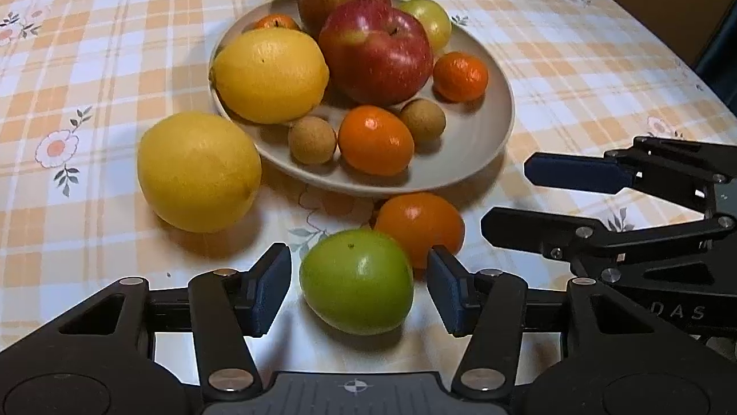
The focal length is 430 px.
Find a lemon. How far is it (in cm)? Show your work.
Location: (270, 74)
Edges: (220, 99), (321, 51)
Size in the image = √((321 - 220)² + (99 - 51)²) = 112 px
Actual size ≈ 6.1 cm
Depth = focal length × actual size / size in the image = 430 × 6.1 / 112 = 23.4 cm
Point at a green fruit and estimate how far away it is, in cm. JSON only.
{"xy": [357, 283], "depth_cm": 14.7}
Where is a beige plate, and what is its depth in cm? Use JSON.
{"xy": [479, 142], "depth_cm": 25.9}
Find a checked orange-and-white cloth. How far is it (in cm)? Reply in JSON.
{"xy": [51, 85], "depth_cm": 25.0}
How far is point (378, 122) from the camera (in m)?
0.221
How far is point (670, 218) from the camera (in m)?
0.257
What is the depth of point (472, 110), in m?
0.286
